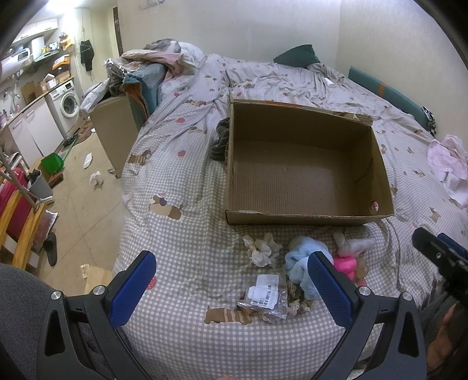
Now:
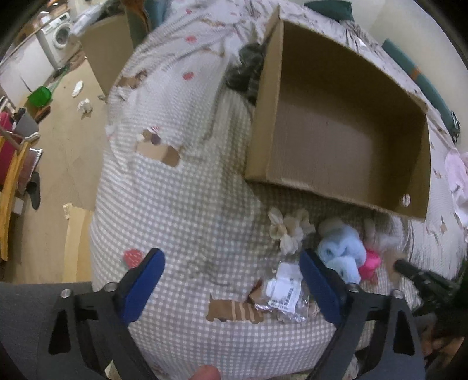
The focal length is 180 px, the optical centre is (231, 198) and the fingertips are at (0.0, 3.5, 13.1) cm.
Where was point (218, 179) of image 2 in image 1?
[207, 223]
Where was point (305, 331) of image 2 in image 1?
[293, 330]
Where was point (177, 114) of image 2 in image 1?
[176, 183]
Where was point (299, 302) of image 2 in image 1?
[278, 302]
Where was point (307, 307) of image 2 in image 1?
[286, 306]
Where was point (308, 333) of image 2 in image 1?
[297, 333]
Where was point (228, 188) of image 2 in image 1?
[214, 228]
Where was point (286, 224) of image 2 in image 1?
[255, 244]
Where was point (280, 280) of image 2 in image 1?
[259, 287]
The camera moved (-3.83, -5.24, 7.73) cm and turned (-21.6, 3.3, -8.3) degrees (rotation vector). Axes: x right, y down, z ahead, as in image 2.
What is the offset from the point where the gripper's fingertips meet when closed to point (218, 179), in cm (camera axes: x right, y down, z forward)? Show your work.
Match in image 1: (207, 223)
Lens distortion: small
Without the rotation = (207, 223) rotated by (21.6, -3.3, 8.3) degrees = (197, 150)
Disparity in y = 150 - 179 = -29 px
Pixels from centre = 150 - 198 = -48 px
Depth = (focal length * move down - pixels from centre * move ahead) / disparity = (180 * (-5.24) - (-48) * 7.73) / (-29) = (-943.2 - (-371.04)) / (-29) = -572.16 / (-29) = 19.7 cm
Right of the camera = (x - centre x) * depth / focal length = (218 - 231) * 19.7 / 180 = -1.4 cm
Down from the camera = (y - centre y) * depth / focal length = (179 - 198) * 19.7 / 180 = -2.1 cm
From the fingertips = (right, down, depth) - fingertips = (-1.4, -2.1, 19.7) - (0.0, 3.5, 13.1) = (-1.4, -5.6, 6.6) cm
Would closing now pinch that exact spot? no
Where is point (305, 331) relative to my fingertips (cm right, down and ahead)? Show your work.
Match in image 1: (293, 330)
Lens distortion: large, but it mostly cancels out here
Without the rotation = (293, 330) rotated by (21.6, -3.3, 8.3) degrees = (260, 249)
Disparity in y = 249 - 331 = -82 px
Pixels from centre = 249 - 198 = 51 px
Depth = (focal length * move down - pixels from centre * move ahead) / disparity = (180 * (-5.24) - 51 * 7.73) / (-82) = (-943.2 - 394.23) / (-82) = -1337.43 / (-82) = 16.3 cm
Right of the camera ~ 9.0 cm
Down from the camera ~ 16.3 cm
From the fingertips = (right, down, depth) - fingertips = (9.0, 16.3, 16.3) - (0.0, 3.5, 13.1) = (9.0, 12.8, 3.2) cm
Would closing now pinch that exact spot? no
